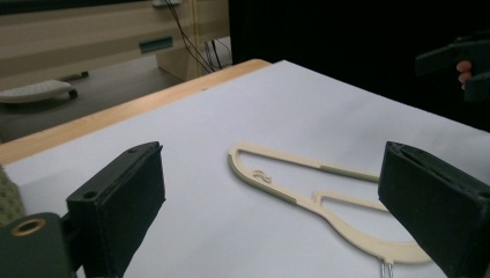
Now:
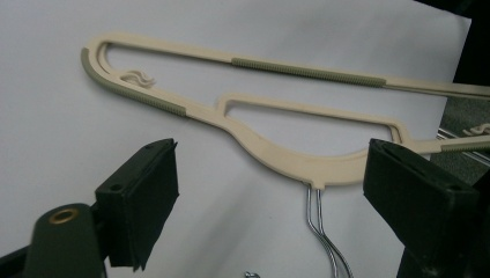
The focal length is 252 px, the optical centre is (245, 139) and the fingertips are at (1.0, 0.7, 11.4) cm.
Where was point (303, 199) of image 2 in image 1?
[378, 270]
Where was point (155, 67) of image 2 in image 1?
[271, 169]
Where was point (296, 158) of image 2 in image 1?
[371, 240]
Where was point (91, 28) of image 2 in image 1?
[230, 139]
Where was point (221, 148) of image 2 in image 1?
[320, 229]
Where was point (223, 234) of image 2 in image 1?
out of view
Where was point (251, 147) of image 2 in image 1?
[341, 229]
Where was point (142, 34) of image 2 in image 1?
[259, 144]
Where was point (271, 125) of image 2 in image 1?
[351, 215]
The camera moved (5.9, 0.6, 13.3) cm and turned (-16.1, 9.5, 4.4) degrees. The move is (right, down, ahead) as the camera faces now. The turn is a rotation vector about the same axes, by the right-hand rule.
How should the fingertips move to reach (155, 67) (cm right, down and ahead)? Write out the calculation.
In image 1: (271, 169)
Lens distortion: small
With the camera's turn undone = (271, 169) rotated by (16.1, -9.5, -4.4) degrees = (228, 97)
Shift in x = 228 - 155 = 73 px
Pixels from centre = 228 - 245 = -17 px
Depth = (focal length * move right - pixels from centre * move ahead) / shift = (252 * 5.9 - (-17) * 13.3) / 73 = (1486.8 - (-226.1)) / 73 = 1712.9 / 73 = 23.5 cm
Right of the camera = (x - centre x) * depth / focal length = (155 - 245) * 23.5 / 252 = -8.4 cm
Down from the camera = (y - centre y) * depth / focal length = (67 - 139) * 23.5 / 252 = -6.7 cm
Offset = (right, down, depth) - fingertips = (-8.4, -6.7, 23.5) - (1.0, 0.7, 11.4) = (-9.4, -7.4, 12.1) cm
Between the fingers? no
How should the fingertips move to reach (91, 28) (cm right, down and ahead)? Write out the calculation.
In image 1: (230, 139)
Lens distortion: small
With the camera's turn undone = (230, 139) rotated by (16.1, -9.5, -4.4) degrees = (183, 68)
Shift in x = 183 - 91 = 92 px
Pixels from centre = 183 - 245 = -62 px
Depth = (focal length * move right - pixels from centre * move ahead) / shift = (252 * 5.9 - (-62) * 13.3) / 92 = (1486.8 - (-824.6)) / 92 = 2311.4 / 92 = 25.1 cm
Right of the camera ≈ -15.5 cm
Down from the camera ≈ -11.2 cm
Offset = (right, down, depth) - fingertips = (-15.5, -11.2, 25.1) - (1.0, 0.7, 11.4) = (-16.5, -11.9, 13.7) cm
Between the fingers? no
